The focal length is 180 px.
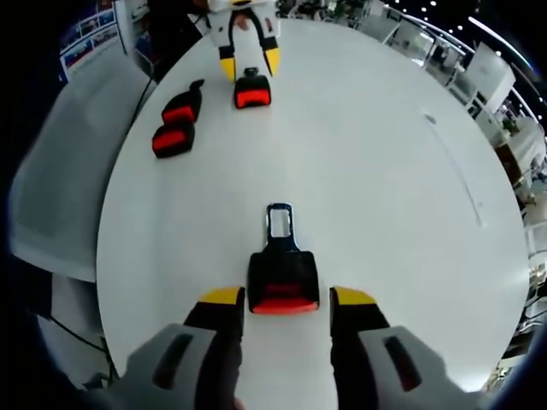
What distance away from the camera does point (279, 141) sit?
194mm

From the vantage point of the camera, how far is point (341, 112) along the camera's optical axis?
226 millimetres

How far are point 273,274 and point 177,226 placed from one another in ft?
0.337

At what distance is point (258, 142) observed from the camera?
193 mm

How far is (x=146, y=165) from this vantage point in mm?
179

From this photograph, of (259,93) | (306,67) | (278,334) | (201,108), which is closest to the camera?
(278,334)

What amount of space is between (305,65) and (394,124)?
231 millimetres

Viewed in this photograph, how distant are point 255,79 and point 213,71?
17.2 centimetres

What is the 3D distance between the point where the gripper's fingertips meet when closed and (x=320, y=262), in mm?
38

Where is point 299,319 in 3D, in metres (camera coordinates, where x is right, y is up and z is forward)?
(0.015, -0.087, 0.123)

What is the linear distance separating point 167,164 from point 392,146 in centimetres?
29.3

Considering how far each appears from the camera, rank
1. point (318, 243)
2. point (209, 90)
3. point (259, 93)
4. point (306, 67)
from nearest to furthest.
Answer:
1. point (318, 243)
2. point (259, 93)
3. point (209, 90)
4. point (306, 67)

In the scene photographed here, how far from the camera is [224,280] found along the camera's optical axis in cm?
13.4

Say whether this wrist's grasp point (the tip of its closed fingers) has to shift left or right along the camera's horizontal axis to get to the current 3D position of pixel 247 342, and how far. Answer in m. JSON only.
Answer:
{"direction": "left", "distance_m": 0.030}

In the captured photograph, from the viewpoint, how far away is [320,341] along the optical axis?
11.4cm

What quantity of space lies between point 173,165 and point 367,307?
0.222 m

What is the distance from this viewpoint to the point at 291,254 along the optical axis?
4.86 inches

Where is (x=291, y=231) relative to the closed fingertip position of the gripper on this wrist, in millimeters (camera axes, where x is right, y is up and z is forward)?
(6, 43, 26)

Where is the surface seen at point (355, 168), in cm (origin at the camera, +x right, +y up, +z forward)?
(8.4, 4.4, 18.3)

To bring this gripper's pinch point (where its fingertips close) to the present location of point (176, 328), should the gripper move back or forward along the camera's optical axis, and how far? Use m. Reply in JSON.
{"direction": "back", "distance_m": 0.073}

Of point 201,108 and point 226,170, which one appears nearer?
point 226,170

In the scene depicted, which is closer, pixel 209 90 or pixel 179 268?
pixel 179 268

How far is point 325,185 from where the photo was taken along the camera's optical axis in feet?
0.564

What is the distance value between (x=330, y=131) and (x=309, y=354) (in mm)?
240

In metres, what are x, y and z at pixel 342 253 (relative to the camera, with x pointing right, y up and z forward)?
(0.054, -0.038, 0.146)

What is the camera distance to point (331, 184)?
6.81 inches

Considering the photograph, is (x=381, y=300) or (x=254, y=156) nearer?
(x=381, y=300)
